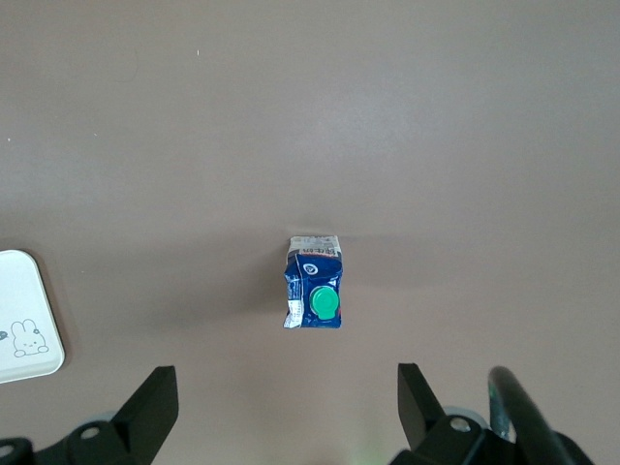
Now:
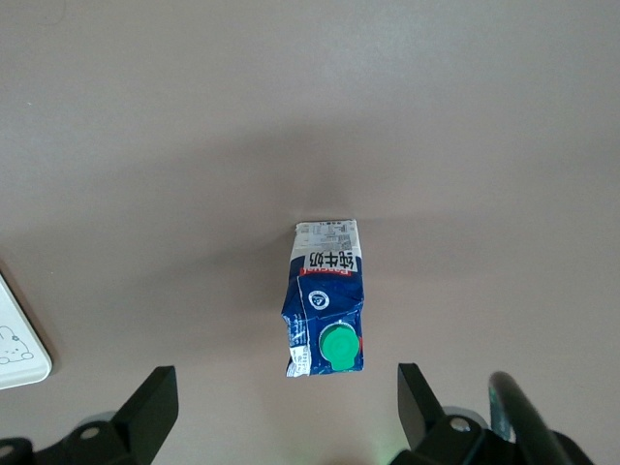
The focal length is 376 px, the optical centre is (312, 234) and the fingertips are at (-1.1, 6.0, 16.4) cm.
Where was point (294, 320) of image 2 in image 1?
[292, 278]
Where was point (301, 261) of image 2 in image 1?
[297, 251]
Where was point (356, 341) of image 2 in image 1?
[337, 298]
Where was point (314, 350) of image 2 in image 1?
[306, 302]
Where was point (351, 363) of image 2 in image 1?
[332, 314]
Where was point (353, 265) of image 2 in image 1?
[335, 254]
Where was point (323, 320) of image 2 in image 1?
[313, 280]
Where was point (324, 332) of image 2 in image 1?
[313, 291]
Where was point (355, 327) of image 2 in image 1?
[335, 289]
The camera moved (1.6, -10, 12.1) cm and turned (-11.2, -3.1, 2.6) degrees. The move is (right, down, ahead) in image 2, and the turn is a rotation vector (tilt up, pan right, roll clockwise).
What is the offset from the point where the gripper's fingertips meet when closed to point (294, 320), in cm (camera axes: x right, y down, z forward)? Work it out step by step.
In image 1: (292, 278)
Lens distortion: small
With the camera's turn undone = (292, 278) rotated by (11.2, 3.1, -2.6) degrees = (313, 205)
Parallax in y = 205 − 320 = -115 px
Pixels from centre = 205 − 234 = -29 px
Depth = (focal length × move down − pixels from centre × move ahead) ÷ parallax = (376 × (-10) − (-29) × 12.1) ÷ (-115) = (-3760 − (-350.9)) ÷ (-115) = -3409.1 ÷ (-115) = 29.6 cm
Right of the camera = (x − centre x) × depth ÷ focal length = (294 − 312) × 29.6 ÷ 376 = -1.4 cm
Down from the camera = (y − centre y) × depth ÷ focal length = (320 − 234) × 29.6 ÷ 376 = 6.8 cm
From the fingertips = (right, down, depth) − fingertips = (-1.4, 6.8, 29.6) − (-1.1, 6.0, 16.4) = (-0.3, 0.8, 13.2) cm
If I closed now, would that point be between the fingertips? no
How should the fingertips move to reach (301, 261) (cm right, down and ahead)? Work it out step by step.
In image 1: (297, 251)
Lens distortion: small
With the camera's turn undone = (297, 251) rotated by (11.2, 3.1, -2.6) degrees = (316, 177)
Parallax in y = 177 − 261 = -84 px
Pixels from centre = 177 − 234 = -57 px
Depth = (focal length × move down − pixels from centre × move ahead) ÷ parallax = (376 × (-10) − (-57) × 12.1) ÷ (-84) = (-3760 − (-689.7)) ÷ (-84) = -3070.3 ÷ (-84) = 36.6 cm
Right of the camera = (x − centre x) × depth ÷ focal length = (301 − 312) × 36.6 ÷ 376 = -1.1 cm
Down from the camera = (y − centre y) × depth ÷ focal length = (261 − 234) × 36.6 ÷ 376 = 2.6 cm
From the fingertips = (right, down, depth) − fingertips = (-1.1, 2.6, 36.6) − (-1.1, 6.0, 16.4) = (0.0, -3.4, 20.2) cm
If I closed now, would that point be between the fingertips? no
